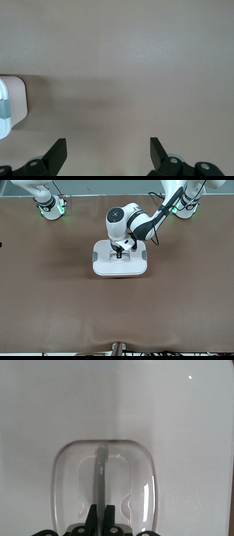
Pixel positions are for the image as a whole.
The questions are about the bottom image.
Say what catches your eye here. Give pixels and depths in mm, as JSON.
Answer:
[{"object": "handle", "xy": [101, 473], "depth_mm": 161}]

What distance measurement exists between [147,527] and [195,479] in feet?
0.201

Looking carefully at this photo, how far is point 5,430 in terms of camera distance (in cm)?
16.1

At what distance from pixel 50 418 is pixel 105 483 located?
0.240 feet

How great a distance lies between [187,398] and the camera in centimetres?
16.1

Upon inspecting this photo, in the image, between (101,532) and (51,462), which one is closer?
(101,532)

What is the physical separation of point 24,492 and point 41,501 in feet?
0.055

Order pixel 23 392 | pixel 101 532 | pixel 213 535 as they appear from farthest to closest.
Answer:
pixel 213 535 → pixel 23 392 → pixel 101 532

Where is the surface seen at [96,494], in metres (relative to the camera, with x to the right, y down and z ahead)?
(-0.018, 0.041, 0.169)

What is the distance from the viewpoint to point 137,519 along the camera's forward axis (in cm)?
17.2

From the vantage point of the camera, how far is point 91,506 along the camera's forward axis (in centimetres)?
15.6

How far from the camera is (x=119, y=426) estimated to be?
0.522 feet

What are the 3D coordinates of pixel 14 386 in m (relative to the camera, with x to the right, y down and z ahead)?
(-0.085, -0.051, 0.156)

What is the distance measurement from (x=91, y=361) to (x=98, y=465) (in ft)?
0.280

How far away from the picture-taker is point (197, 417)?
164mm

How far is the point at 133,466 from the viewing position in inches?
6.55

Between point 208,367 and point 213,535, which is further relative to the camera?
point 213,535

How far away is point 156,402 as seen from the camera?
160 millimetres
